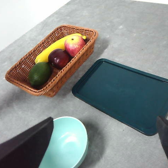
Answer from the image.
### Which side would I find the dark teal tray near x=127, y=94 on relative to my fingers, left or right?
Right

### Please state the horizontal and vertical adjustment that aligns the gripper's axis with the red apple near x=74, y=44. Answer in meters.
Left: 0.097m, then up: 0.005m

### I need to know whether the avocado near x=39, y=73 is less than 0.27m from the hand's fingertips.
No

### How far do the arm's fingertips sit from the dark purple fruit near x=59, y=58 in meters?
0.408m

